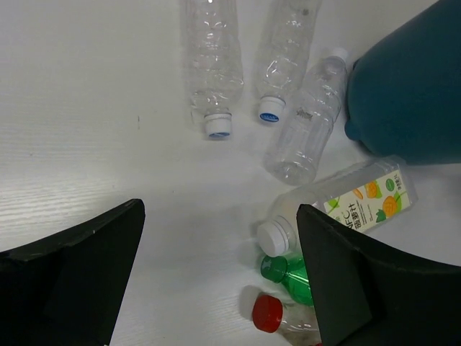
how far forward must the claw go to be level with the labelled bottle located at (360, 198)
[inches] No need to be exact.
5 inches
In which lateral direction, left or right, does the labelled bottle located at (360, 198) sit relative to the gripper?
right
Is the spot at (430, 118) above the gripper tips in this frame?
yes
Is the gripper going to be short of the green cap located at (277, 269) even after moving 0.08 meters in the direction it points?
no
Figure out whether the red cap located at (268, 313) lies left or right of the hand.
right
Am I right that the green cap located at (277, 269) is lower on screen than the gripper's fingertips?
yes
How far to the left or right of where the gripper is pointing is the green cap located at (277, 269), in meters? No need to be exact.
0.06 meters to the right
